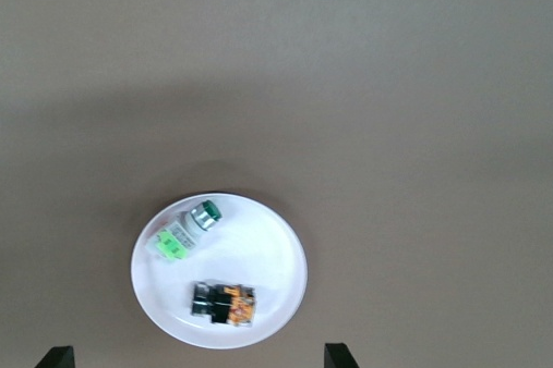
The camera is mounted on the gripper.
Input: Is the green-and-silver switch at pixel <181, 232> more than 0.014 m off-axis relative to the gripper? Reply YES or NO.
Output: YES.
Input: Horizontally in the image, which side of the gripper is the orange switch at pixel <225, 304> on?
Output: Right.
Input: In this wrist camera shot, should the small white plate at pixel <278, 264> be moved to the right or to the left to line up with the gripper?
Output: Left.
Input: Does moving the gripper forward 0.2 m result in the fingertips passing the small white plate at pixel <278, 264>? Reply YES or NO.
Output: NO.
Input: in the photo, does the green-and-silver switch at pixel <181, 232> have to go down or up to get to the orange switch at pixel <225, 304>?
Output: Down.
